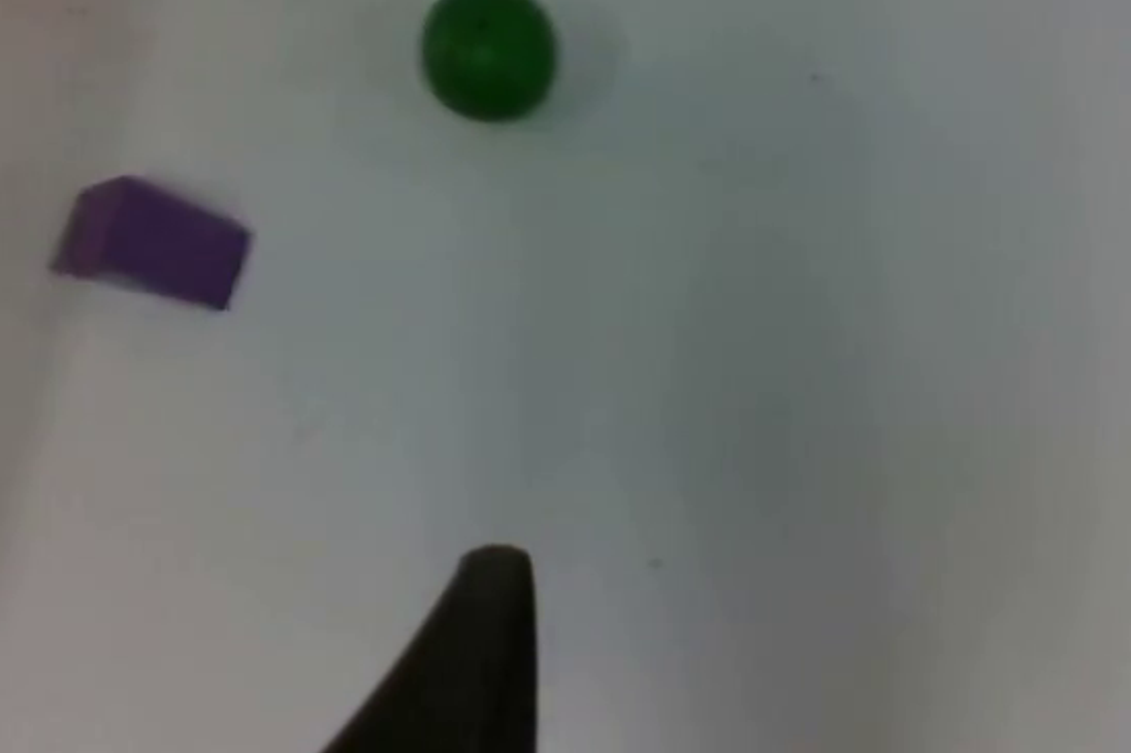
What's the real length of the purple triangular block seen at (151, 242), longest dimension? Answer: 6 centimetres
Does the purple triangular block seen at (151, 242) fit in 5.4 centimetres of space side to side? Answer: Yep
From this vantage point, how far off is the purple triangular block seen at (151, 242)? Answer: 38 centimetres
